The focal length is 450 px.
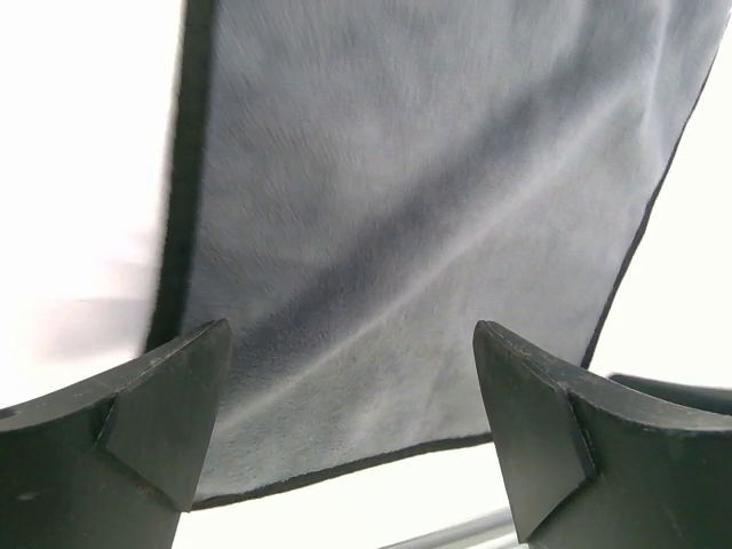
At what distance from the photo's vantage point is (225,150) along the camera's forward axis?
137 mm

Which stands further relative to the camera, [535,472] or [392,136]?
[392,136]

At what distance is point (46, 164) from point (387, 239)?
0.115m

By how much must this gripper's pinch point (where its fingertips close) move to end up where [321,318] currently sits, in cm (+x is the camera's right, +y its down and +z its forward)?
(-1.3, -0.1, 3.2)

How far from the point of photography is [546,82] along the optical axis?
19.5 cm

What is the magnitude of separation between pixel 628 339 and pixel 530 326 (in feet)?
0.435

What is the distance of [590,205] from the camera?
0.248 meters

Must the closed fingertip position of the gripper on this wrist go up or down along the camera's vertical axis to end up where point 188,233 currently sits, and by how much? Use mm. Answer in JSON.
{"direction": "up", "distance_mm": 31}

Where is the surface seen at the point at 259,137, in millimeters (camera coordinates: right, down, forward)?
(-35, -45, 141)

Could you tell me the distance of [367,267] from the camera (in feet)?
0.602

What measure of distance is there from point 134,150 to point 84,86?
0.062ft

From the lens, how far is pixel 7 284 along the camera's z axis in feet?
0.399

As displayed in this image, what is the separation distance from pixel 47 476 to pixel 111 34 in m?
0.104

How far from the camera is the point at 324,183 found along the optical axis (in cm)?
15.9

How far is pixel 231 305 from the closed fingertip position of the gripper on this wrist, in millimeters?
45

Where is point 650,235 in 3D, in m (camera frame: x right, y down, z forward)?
(0.188, -0.031, 0.297)

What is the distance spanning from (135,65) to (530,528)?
152 mm

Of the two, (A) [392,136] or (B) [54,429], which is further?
(A) [392,136]

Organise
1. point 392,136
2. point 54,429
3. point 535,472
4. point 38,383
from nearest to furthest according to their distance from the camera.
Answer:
point 54,429
point 535,472
point 38,383
point 392,136

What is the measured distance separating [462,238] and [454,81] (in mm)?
68

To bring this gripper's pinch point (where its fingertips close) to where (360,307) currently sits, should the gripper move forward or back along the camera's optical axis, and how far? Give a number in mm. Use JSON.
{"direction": "forward", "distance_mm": 41}

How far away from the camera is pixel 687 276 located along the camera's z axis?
0.355 metres

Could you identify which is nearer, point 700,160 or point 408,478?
point 408,478

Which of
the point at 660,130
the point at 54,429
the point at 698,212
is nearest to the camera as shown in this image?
the point at 54,429

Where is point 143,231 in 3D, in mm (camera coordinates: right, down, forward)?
(-68, -15, 134)

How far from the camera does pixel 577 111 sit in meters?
0.212

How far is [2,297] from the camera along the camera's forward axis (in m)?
0.122
